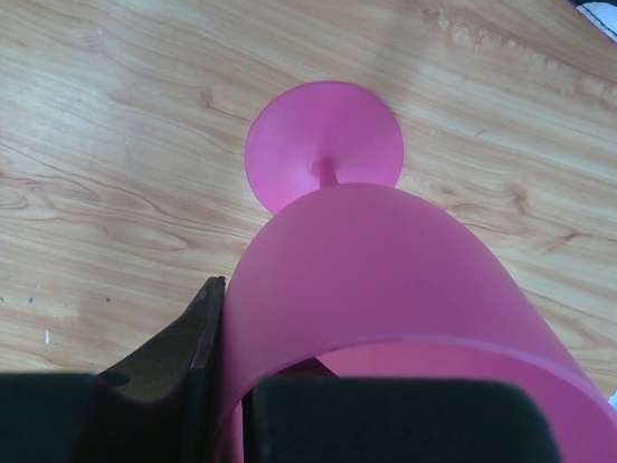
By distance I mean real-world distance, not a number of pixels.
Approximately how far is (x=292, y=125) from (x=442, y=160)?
74 mm

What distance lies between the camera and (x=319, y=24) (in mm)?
199

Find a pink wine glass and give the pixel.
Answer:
(389, 293)

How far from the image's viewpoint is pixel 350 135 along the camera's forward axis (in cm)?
22.4

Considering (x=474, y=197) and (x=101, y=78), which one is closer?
(x=101, y=78)

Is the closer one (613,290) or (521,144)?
(521,144)

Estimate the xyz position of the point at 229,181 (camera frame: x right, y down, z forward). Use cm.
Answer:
(-3.9, -2.5, 23.4)

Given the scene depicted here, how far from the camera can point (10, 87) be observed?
0.200m

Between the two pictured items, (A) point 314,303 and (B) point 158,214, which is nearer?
(A) point 314,303

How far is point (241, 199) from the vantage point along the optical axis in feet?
0.787

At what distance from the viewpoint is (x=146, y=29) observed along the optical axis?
193 mm

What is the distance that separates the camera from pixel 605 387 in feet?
1.090

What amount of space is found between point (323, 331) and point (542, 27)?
0.613 ft

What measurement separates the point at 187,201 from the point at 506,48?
0.524 feet

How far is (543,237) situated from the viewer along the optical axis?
0.265 meters

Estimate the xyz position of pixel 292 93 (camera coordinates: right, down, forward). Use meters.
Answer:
(-0.008, -0.061, 0.212)

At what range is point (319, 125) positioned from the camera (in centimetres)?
22.0

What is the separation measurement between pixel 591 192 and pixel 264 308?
22.0 cm
